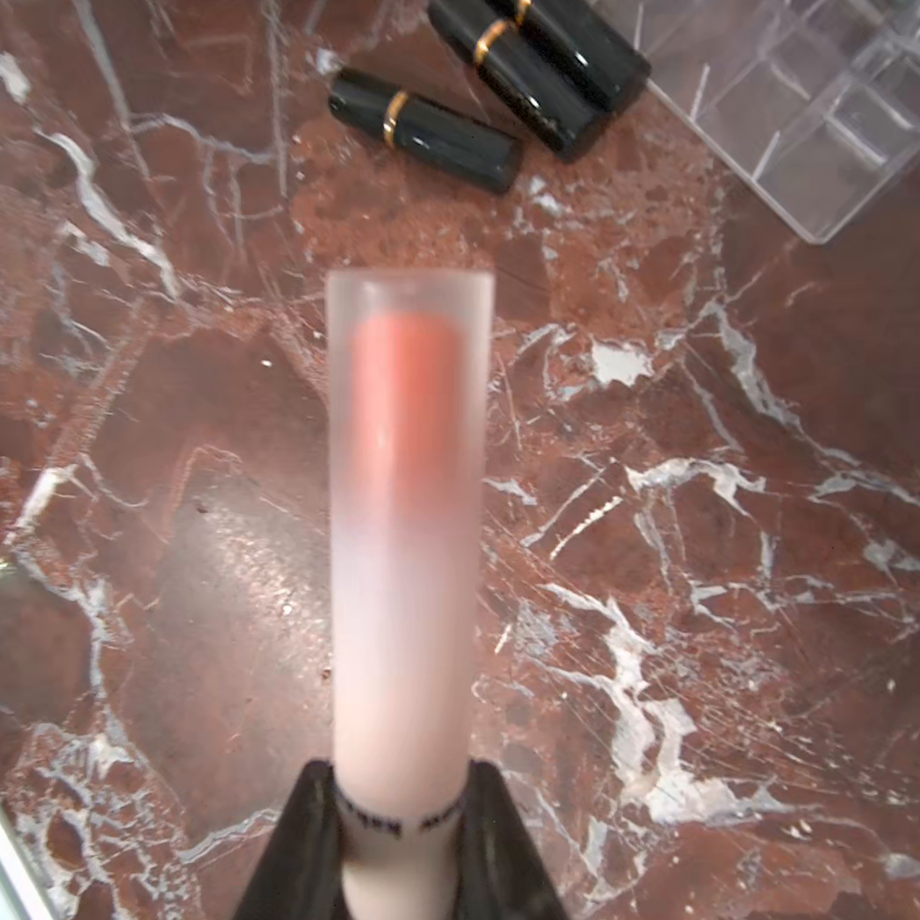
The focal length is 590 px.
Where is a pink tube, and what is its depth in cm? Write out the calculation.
Position in the image: (400, 700)
Opposite edges: (332, 619), (474, 619)
Apparent span = 474 − 332 = 142 px
Physical span ≈ 1.8 cm
Distance from the camera = focal length × physical span ÷ apparent span = 590 × 1.8 ÷ 142 = 7.5 cm
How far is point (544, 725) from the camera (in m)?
0.214
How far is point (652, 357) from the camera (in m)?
0.209
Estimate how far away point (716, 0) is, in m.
0.208
